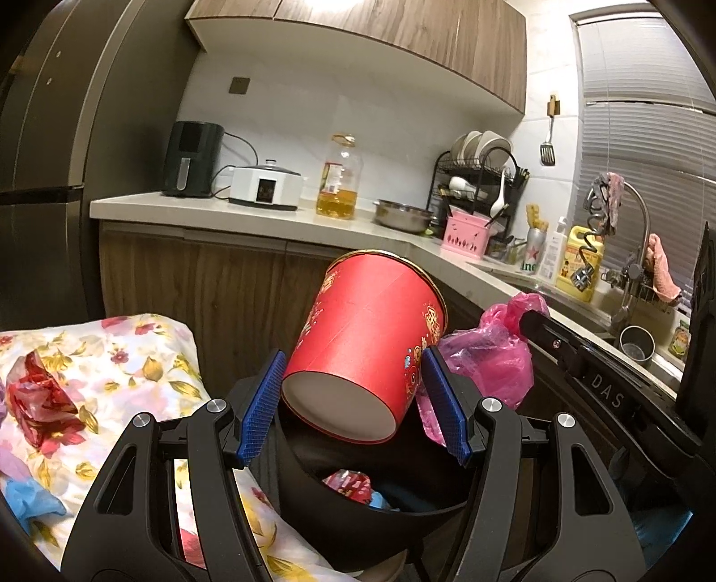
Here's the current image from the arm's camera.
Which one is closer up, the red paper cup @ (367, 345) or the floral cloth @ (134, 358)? red paper cup
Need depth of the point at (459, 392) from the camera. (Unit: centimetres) 8.2
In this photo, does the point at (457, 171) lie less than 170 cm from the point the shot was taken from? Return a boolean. true
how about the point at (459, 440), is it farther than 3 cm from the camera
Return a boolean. true
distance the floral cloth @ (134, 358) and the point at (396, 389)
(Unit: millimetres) 380
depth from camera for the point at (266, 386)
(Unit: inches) 3.6
